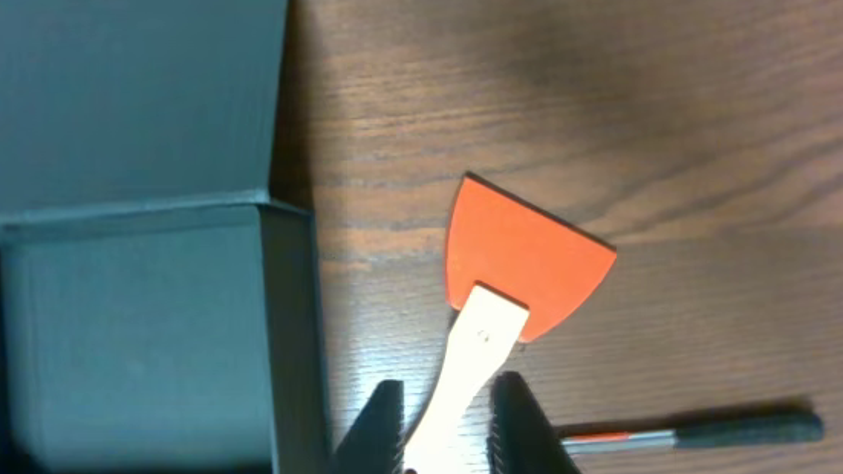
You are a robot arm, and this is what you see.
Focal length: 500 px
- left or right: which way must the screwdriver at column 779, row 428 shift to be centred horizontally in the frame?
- Left
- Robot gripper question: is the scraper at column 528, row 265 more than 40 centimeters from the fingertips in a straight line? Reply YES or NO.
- NO
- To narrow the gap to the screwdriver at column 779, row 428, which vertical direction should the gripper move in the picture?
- Down
